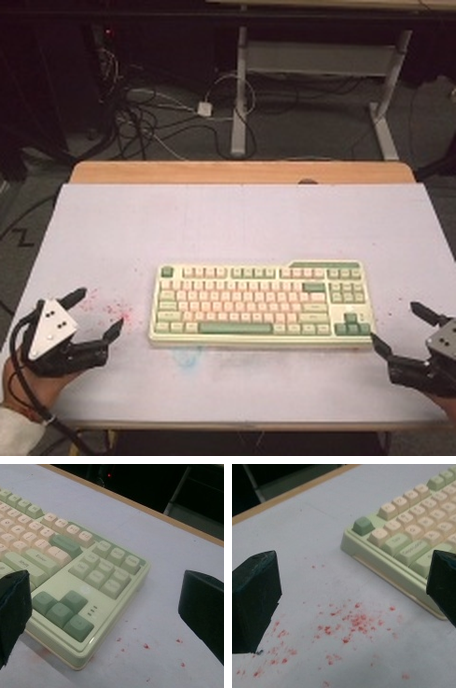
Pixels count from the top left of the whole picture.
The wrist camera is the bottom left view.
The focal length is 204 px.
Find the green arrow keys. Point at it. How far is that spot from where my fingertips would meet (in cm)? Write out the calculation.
Where the fingertips would meet: at (105, 587), depth ≈ 11.2 cm
Green arrow keys: at (64, 611), depth ≈ 16.9 cm
Ahead = object depth − fingertip depth = 16.9 − 11.2 = 5.7 cm
Right of the fingertips ≈ -2.9 cm
Down from the fingertips ≈ 2.3 cm
Distance = √(ahead² + right² + down²) = √(5.7² + (-2.9)² + 2.3²) = 6.8 cm
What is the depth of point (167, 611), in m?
0.240
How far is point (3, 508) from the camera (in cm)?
26.3
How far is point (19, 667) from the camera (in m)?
0.156
